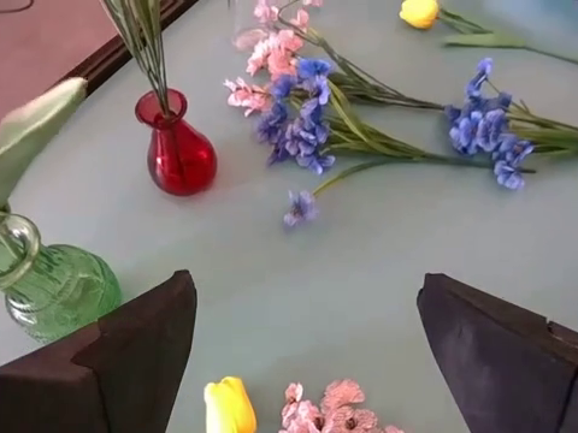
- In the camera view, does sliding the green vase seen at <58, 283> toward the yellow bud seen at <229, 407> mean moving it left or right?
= right
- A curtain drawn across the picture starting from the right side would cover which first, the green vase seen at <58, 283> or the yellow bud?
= the yellow bud
